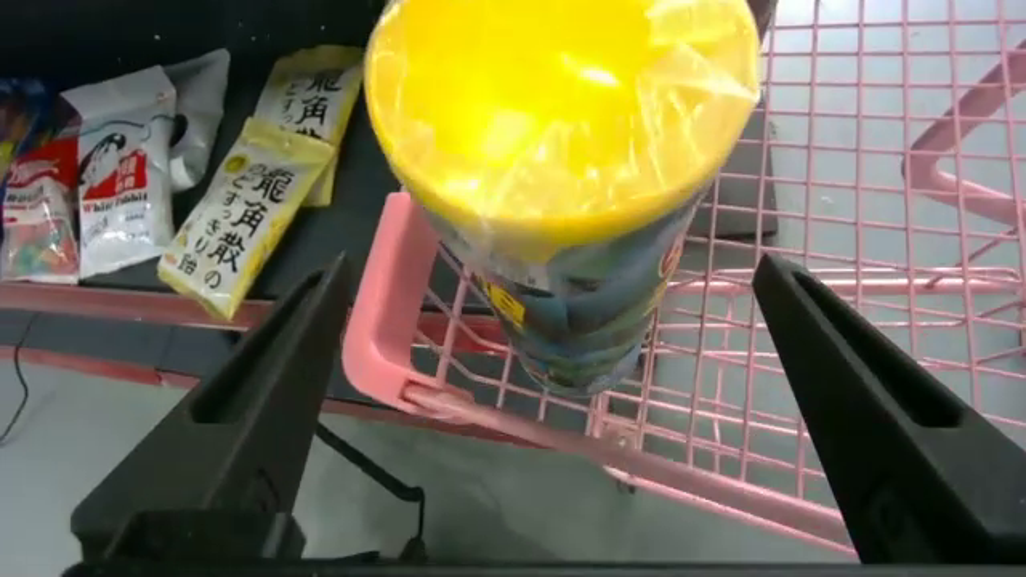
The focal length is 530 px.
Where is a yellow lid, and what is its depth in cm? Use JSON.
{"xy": [561, 106], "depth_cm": 8.0}
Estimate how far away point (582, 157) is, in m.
0.079
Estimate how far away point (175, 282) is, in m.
0.498
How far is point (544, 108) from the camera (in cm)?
8.0
